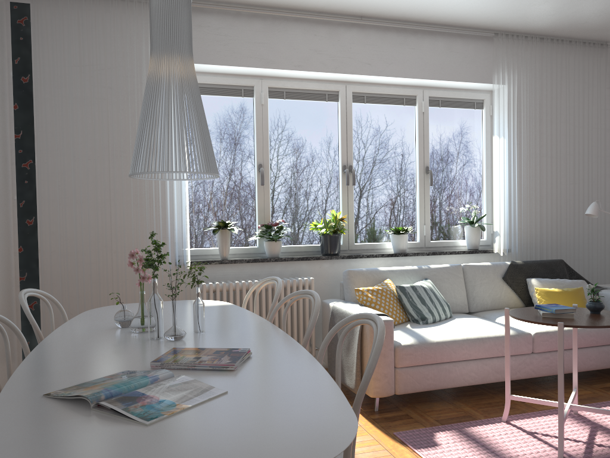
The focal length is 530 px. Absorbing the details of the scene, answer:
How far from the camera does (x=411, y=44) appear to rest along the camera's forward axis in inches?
180

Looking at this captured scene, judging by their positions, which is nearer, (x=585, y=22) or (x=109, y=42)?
(x=109, y=42)

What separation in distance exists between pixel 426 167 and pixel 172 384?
3.92m

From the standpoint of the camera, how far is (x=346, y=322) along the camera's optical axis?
1781 mm

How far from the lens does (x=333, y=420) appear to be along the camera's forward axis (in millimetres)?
1176

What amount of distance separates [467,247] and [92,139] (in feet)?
11.0

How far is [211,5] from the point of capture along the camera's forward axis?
3999mm

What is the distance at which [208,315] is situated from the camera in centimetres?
255

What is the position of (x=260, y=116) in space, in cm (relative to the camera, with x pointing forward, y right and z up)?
(442, -38, 102)

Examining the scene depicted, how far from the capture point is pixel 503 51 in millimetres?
4751

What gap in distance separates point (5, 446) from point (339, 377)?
0.98 metres

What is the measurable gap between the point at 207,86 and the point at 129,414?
3536 mm

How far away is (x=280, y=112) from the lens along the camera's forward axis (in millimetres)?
4514

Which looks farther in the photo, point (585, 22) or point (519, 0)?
point (585, 22)

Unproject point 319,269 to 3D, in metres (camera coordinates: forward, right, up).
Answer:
(4.38, 0.12, -0.26)

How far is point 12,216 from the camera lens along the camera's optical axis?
12.1 ft

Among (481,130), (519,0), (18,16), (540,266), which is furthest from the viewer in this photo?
(481,130)

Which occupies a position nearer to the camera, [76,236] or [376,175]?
[76,236]

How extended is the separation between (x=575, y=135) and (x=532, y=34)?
3.38 feet

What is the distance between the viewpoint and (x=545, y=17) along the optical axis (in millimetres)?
4465

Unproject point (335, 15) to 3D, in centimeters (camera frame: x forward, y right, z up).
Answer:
(434, 25, 183)

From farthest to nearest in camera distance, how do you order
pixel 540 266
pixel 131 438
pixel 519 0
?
1. pixel 540 266
2. pixel 519 0
3. pixel 131 438

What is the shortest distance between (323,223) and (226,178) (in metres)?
0.93
